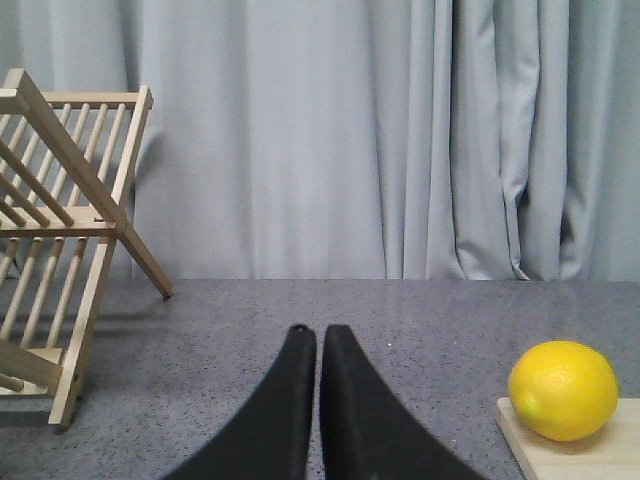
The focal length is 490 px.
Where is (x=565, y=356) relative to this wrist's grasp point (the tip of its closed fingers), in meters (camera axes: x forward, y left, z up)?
(0.239, -0.175, -0.065)

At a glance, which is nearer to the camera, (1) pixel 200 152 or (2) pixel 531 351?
(2) pixel 531 351

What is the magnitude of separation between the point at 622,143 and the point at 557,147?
11.8 cm

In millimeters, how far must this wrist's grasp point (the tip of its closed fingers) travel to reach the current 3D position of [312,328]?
458

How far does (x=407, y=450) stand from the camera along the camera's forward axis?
6.8 centimetres

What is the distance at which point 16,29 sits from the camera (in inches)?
26.77

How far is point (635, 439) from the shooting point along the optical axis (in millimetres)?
362

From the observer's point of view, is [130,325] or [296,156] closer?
[130,325]

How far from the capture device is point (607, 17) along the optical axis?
2.086ft

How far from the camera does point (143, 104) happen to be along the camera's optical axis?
1.978ft

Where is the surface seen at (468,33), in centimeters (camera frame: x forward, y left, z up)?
(63.9, -19.0, 24.0)

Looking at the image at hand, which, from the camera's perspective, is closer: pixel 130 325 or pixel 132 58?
pixel 130 325

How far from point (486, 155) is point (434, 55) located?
15.0 centimetres

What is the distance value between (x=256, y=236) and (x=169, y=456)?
1.303ft

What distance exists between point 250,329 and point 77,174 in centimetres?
26.4

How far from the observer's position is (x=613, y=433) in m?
0.368

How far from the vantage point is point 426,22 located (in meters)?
0.638

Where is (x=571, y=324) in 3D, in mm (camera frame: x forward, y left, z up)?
(588, -297, -124)

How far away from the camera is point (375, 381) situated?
8.7cm

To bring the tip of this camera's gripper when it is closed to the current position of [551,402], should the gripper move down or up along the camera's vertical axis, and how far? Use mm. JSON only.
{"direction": "down", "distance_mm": 90}

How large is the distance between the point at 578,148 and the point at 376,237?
304 mm

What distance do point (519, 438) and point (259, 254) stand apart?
1.509ft

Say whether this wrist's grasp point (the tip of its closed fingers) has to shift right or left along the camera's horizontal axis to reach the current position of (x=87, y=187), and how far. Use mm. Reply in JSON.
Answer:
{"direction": "left", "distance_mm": 198}

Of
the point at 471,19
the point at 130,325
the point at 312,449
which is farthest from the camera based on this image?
the point at 471,19

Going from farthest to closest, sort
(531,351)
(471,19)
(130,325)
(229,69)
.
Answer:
(229,69), (471,19), (130,325), (531,351)

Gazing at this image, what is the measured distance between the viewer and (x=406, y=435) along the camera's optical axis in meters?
0.072

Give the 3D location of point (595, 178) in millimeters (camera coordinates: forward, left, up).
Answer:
(685, -378, 57)
